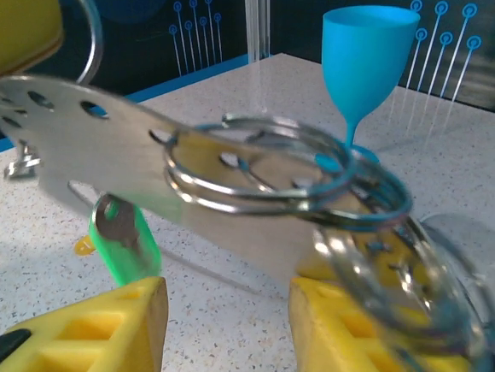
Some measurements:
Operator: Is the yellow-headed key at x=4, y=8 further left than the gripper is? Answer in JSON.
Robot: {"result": true}
